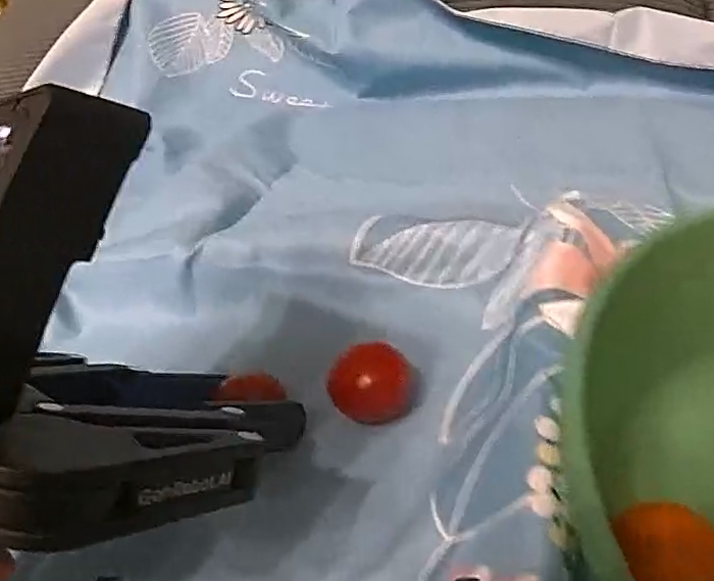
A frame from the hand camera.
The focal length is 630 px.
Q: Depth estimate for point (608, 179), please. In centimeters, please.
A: 34.2
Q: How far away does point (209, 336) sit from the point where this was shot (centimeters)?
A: 29.8
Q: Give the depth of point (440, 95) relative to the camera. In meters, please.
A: 0.508
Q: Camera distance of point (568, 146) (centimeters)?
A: 39.1
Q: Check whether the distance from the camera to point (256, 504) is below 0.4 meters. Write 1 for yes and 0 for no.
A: 1
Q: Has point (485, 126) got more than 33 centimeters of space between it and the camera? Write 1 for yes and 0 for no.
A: 1
